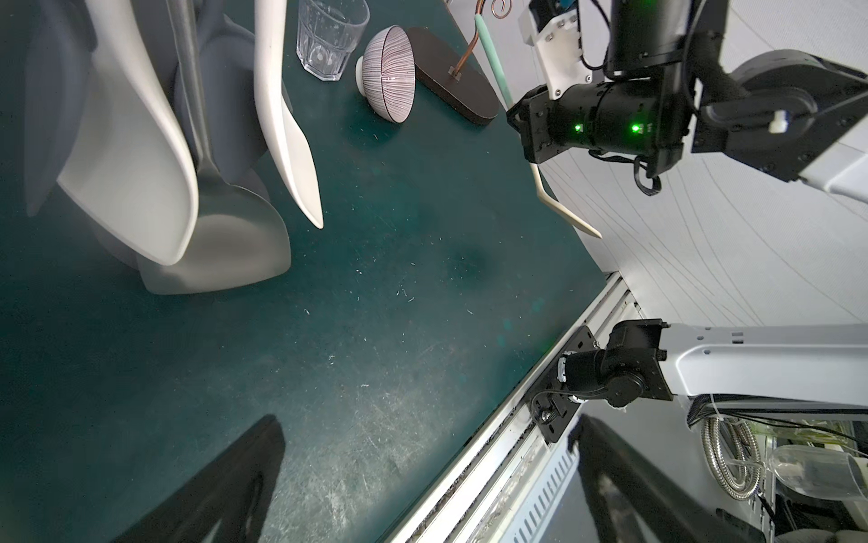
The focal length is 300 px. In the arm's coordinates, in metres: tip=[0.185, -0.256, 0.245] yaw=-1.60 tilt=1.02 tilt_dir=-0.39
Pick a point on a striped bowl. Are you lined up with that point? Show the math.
Striped bowl: pixel (384, 66)
Going straight down, the gripper lands at: (301, 424)
Offset right in the image ≈ 0.022 m
Offset up in the image ≈ 0.387 m
Image right, in the arm's axes = (cos(yaw), sin(yaw)) = (cos(-1.60), sin(-1.60)) = (-0.029, -1.000)
Image up, in the arm's axes = (-sin(yaw), cos(yaw)) = (1.000, -0.029)
Move = offset right · image right + offset up · image up = 0.022 · (-0.029, -1.000) + 0.387 · (1.000, -0.029) = (0.386, -0.033) m
Goal = tip + move = (0.185, -0.256) + (0.386, -0.033) = (0.571, -0.289) m
Length of the move = √(0.386² + (-0.033)²) = 0.387 m
Lined up (within 0.02 m)? 0.387 ≥ 0.02, so no
